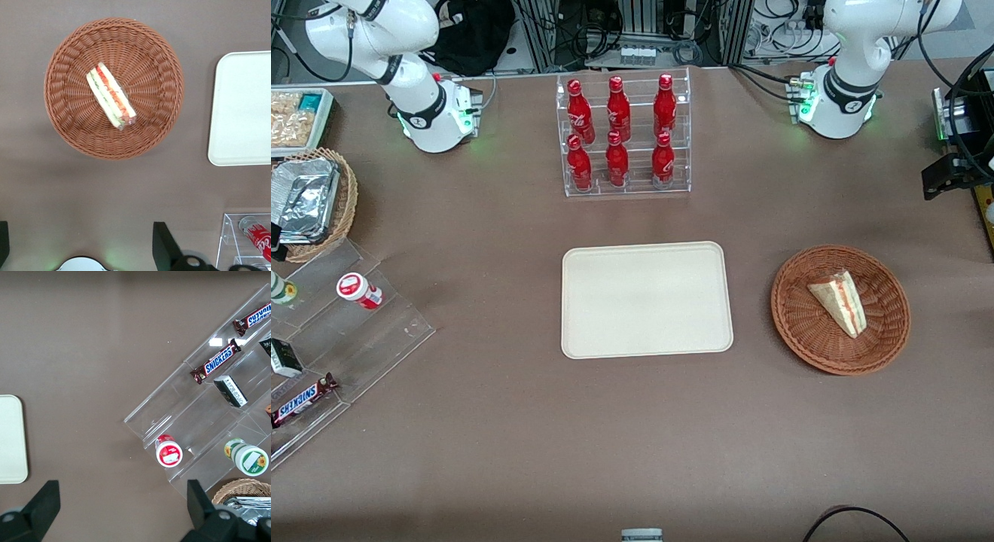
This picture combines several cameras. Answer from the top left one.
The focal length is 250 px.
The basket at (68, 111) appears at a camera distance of 0.57 m.
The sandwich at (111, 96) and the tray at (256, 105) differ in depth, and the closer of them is the sandwich.
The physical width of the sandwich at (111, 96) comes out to 0.05 m.
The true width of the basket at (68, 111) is 0.29 m.
